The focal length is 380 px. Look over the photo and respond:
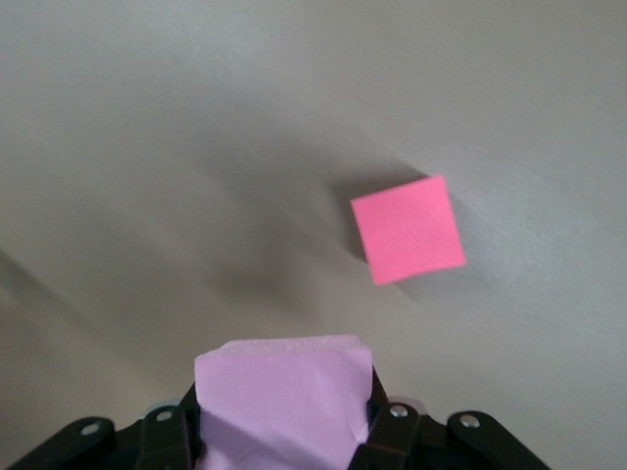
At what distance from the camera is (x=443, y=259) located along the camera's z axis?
9.53 inches

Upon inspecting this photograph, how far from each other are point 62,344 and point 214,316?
0.171 m

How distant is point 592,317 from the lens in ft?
0.930

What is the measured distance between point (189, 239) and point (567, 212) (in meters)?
0.306

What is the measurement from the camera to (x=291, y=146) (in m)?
0.312

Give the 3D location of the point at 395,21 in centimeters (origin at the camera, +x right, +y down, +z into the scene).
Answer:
(6.1, -16.4, 28.6)

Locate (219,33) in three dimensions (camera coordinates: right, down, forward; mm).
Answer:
(-80, -169, 313)

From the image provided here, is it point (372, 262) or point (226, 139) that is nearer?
point (372, 262)

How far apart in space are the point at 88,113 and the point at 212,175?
0.134 metres

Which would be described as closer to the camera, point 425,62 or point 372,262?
point 372,262

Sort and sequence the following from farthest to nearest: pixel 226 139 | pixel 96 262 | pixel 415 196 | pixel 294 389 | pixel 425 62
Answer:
pixel 96 262, pixel 226 139, pixel 425 62, pixel 415 196, pixel 294 389

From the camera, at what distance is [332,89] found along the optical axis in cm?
30.1

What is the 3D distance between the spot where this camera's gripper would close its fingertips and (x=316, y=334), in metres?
0.164

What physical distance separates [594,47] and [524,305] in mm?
192

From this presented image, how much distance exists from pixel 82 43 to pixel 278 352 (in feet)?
1.182

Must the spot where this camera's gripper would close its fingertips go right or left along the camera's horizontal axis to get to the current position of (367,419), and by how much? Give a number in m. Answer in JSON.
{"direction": "right", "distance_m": 0.028}

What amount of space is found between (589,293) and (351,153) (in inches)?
8.24

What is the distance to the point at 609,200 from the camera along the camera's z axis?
272mm

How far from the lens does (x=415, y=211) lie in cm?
24.2

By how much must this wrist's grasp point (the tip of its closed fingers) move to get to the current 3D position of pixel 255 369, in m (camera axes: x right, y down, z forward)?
(-0.008, -0.017, -0.043)

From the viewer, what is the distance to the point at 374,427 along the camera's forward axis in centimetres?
10.5

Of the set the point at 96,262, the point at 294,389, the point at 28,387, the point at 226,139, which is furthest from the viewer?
the point at 28,387

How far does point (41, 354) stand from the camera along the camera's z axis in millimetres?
385

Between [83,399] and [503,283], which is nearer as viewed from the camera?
[503,283]

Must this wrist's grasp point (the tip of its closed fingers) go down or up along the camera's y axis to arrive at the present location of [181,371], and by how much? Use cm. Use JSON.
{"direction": "down", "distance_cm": 6.8}

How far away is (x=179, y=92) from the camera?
326mm

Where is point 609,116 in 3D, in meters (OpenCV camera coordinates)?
(0.209, -0.086, 0.266)
